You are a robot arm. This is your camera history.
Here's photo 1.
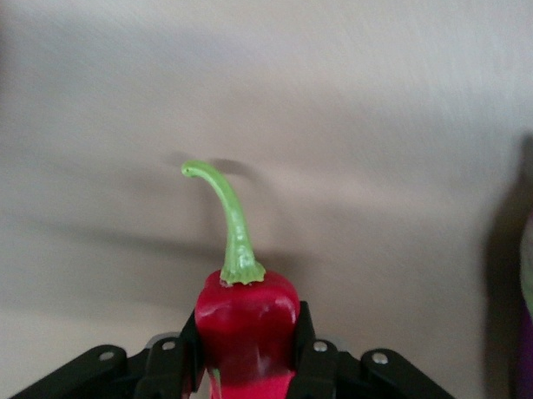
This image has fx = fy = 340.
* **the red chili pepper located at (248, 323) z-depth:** 12.0 centimeters
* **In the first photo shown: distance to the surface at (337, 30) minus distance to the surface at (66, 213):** -3.4 centimeters
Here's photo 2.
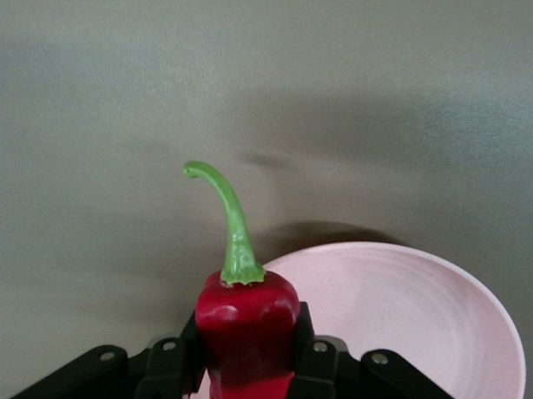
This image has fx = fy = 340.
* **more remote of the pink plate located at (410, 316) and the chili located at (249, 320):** The pink plate
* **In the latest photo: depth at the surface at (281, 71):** 17.7 centimeters
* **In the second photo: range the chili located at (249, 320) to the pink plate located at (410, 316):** 12.7 centimeters
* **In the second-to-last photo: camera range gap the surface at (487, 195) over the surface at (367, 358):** 3.7 centimeters
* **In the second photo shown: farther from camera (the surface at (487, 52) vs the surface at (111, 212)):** The surface at (111, 212)
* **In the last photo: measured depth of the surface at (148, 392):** 8.5 centimeters
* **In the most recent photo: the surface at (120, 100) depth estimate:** 18.6 centimeters
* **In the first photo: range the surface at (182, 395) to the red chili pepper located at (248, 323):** 3.7 centimeters
